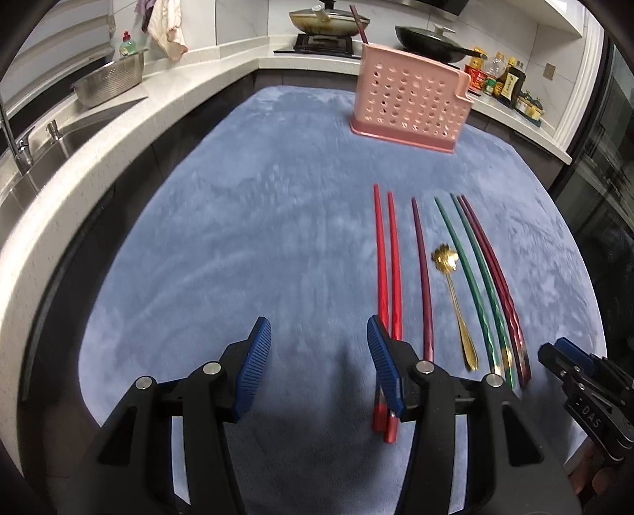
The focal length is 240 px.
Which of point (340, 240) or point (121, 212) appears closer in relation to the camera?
point (340, 240)

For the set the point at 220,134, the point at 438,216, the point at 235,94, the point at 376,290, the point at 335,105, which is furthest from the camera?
the point at 235,94

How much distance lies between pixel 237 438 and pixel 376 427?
0.092 m

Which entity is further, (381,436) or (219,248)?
(219,248)

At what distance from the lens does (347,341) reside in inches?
6.53

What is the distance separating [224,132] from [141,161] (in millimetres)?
137

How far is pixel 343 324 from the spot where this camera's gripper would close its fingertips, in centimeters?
4.9

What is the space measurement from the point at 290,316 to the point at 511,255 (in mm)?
264

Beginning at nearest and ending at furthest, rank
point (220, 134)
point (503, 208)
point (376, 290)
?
1. point (376, 290)
2. point (503, 208)
3. point (220, 134)

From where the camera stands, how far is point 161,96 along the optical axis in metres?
0.306

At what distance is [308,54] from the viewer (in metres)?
0.599

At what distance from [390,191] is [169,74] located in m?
0.720

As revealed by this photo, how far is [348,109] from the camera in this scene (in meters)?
0.403

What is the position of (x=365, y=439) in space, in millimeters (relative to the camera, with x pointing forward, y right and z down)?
(126, 31, 121)

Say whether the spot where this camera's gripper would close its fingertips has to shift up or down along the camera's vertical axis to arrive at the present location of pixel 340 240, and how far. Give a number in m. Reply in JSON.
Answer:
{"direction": "up", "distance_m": 0.050}

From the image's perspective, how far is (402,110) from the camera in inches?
11.62

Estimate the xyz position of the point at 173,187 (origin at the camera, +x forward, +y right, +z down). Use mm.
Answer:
(248, -173, -84)

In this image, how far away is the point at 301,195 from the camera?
247mm

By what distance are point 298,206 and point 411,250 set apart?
11.8cm

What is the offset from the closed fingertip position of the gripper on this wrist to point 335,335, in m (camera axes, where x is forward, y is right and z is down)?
(0.037, 0.013, 0.021)

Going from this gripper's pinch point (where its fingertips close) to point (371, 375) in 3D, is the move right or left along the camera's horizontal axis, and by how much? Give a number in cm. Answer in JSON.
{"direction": "right", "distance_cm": 3.7}

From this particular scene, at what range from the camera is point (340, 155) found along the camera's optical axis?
298 mm

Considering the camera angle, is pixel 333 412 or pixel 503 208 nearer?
pixel 333 412

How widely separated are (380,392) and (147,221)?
0.273 m

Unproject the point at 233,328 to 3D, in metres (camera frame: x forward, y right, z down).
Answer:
(0.165, -0.061, 0.052)

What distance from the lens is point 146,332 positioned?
0.503 feet

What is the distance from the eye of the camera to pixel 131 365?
0.446ft
